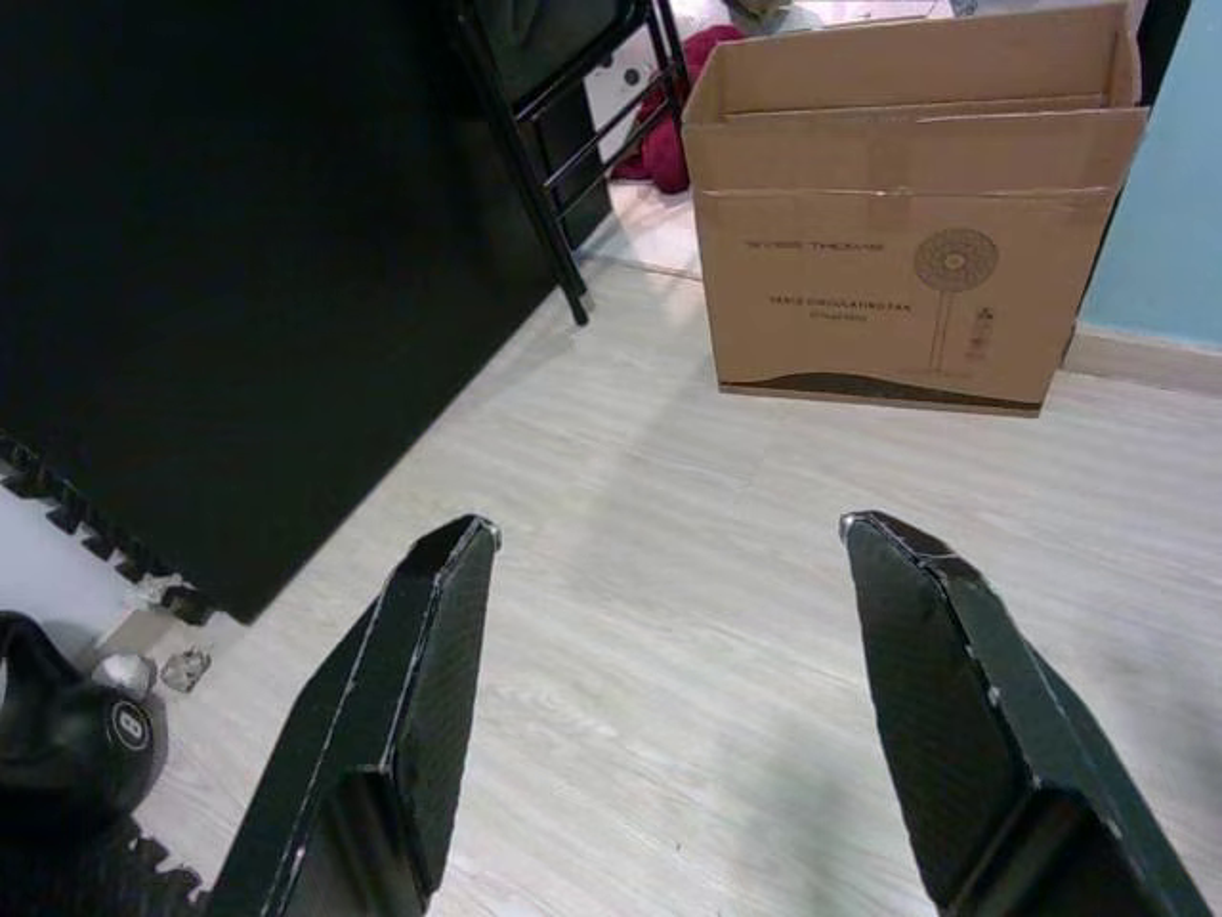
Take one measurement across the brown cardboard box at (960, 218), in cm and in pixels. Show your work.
Real span ≈ 40.1 cm
Opposite edges: (701, 241), (1110, 205)
Apparent span = √((1110 − 701)² + (241 − 205)²) = 411 px
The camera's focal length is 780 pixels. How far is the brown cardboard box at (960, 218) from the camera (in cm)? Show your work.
Distance = focal length × real span / apparent span = 780 × 40.1 / 411 = 76.1 cm
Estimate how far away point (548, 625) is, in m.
0.913
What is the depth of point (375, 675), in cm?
7.3
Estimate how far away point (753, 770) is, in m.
0.764
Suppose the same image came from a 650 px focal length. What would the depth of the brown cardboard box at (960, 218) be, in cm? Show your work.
Distance = focal length × real span / apparent span = 650 × 40.1 / 411 = 63.4 cm
